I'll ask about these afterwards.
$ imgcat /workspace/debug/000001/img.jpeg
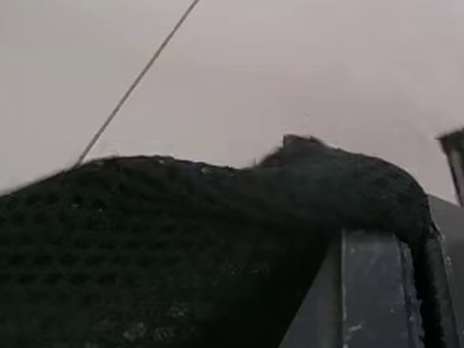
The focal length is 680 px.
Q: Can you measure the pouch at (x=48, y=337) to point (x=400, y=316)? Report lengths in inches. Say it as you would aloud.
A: Two inches
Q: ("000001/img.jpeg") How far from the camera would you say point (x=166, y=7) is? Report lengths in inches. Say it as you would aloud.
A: Fourteen inches
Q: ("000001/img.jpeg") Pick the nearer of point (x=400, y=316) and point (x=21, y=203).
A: Point (x=400, y=316)
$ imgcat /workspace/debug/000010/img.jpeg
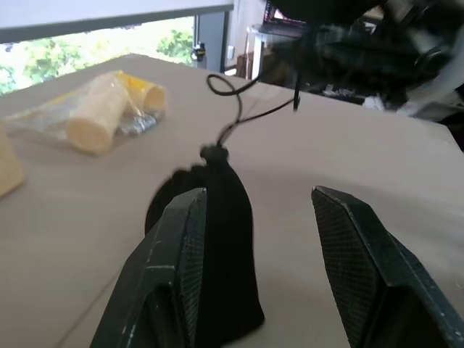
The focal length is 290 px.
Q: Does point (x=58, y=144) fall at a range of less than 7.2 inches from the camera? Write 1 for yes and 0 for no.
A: 0
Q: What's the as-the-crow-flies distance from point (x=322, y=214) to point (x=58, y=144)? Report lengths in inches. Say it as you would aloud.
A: Sixteen inches
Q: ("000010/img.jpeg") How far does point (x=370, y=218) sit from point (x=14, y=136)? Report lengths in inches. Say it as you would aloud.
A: Eighteen inches
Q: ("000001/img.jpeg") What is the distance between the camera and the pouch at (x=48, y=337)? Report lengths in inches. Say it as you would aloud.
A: Four inches
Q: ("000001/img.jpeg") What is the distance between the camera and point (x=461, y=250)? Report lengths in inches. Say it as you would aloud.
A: Three inches
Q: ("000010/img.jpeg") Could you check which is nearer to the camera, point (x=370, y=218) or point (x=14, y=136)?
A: Point (x=370, y=218)
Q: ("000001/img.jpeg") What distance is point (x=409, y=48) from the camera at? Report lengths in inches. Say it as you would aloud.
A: Fourteen inches
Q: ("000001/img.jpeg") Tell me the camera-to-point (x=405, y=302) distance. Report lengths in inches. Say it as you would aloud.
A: Three inches
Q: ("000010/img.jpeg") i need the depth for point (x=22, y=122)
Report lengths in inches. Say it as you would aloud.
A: Fifteen inches
